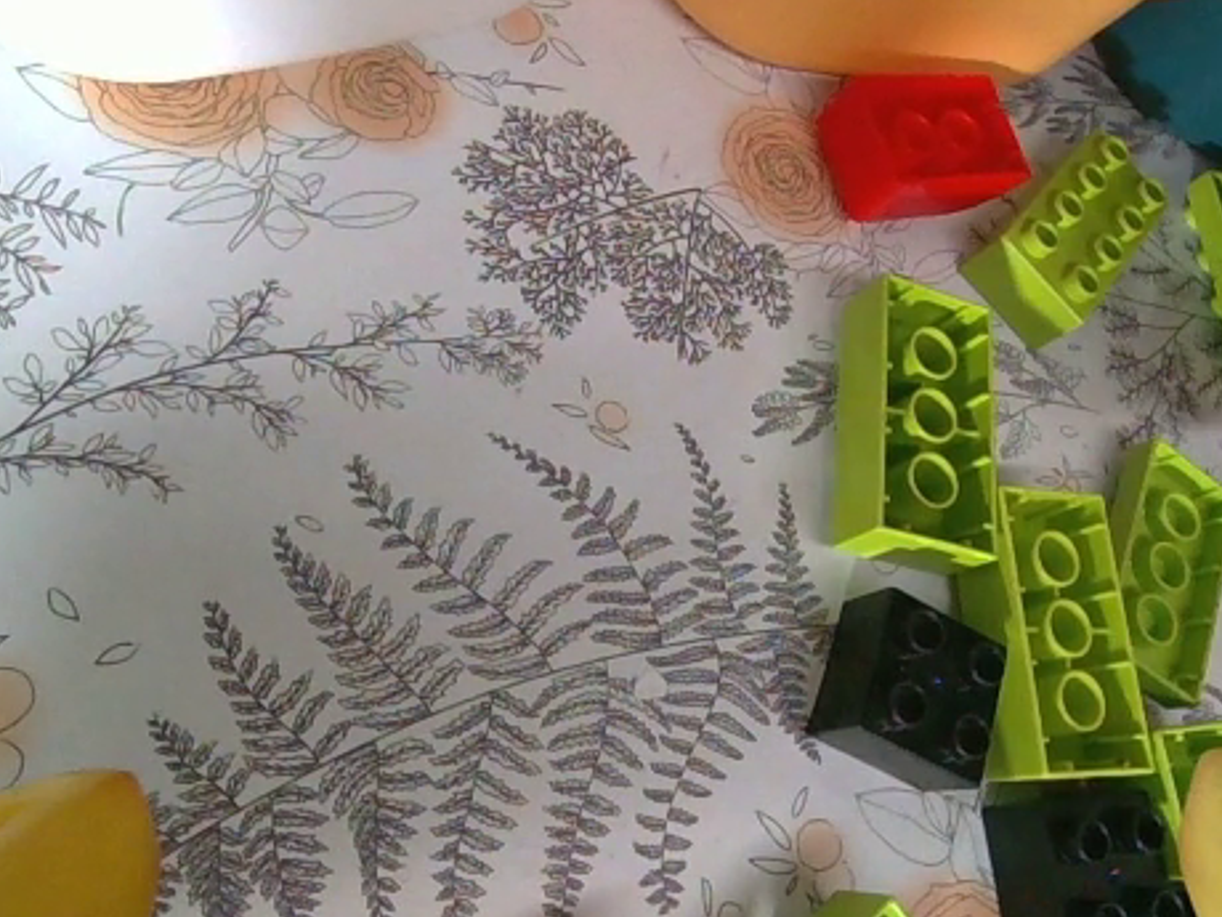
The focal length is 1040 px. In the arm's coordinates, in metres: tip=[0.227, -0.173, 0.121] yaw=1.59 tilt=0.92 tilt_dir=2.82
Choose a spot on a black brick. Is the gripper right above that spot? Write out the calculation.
Black brick: at (917, 687)
Spot straight below the gripper: (418, 842)
Offset right in the image ≈ 0.093 m
Offset up in the image ≈ 0.029 m
Image right, in the arm's axes = (cos(yaw), sin(yaw)) = (cos(1.59), sin(1.59)) = (-0.019, 1.000)
Image up, in the arm's axes = (-sin(yaw), cos(yaw)) = (-1.000, -0.019)
Move = offset right × image right + offset up × image up = 0.093 × (-0.019, 1.000) + 0.029 × (-1.000, -0.019) = (-0.031, 0.092) m
Target = tip + move = (0.227, -0.173) + (-0.031, 0.092) = (0.196, -0.081) m
Length of the move = √((-0.031)² + 0.092²) = 0.097 m
Lined up (within 0.02 m)? 0.097 ≥ 0.02, so no
